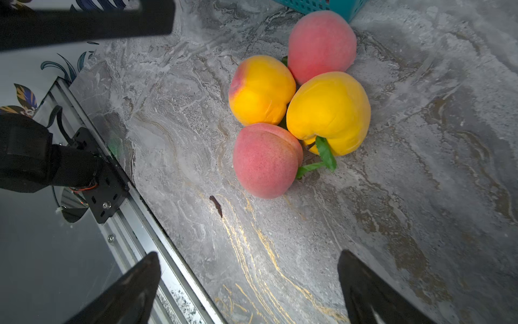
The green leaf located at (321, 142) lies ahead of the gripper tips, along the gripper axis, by 0.10 m.
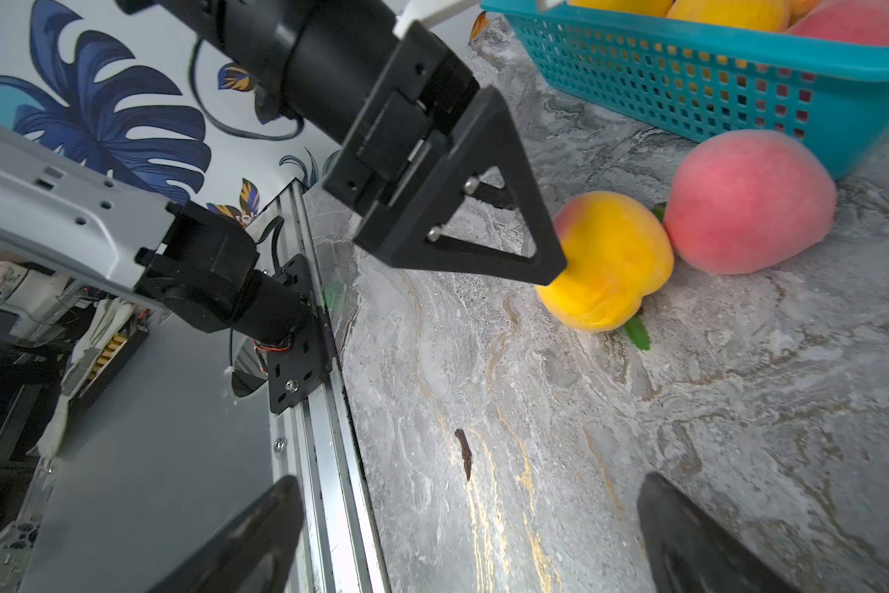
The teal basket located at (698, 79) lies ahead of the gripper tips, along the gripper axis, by 0.19 m.
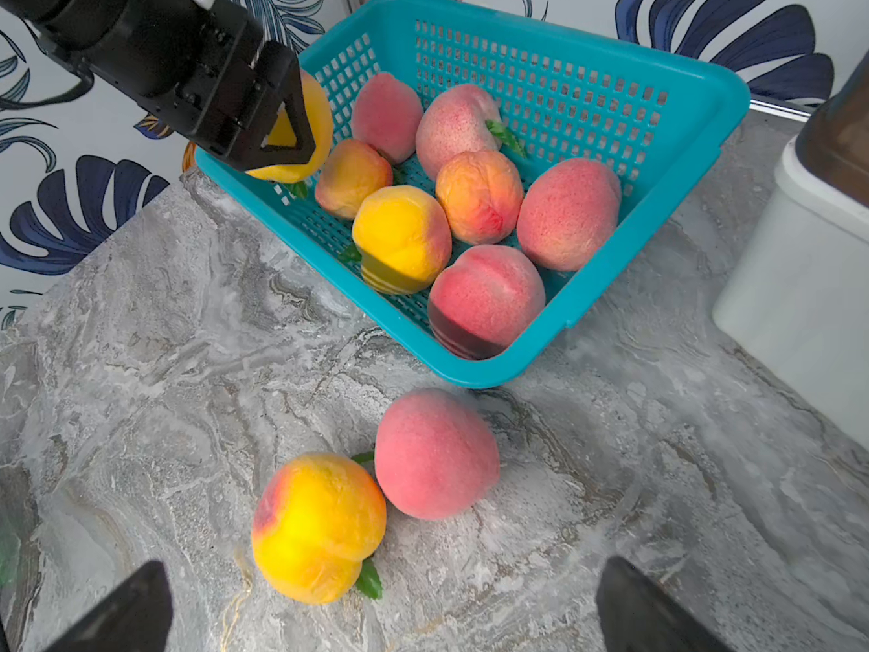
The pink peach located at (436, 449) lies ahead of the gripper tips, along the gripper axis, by 0.13 m.
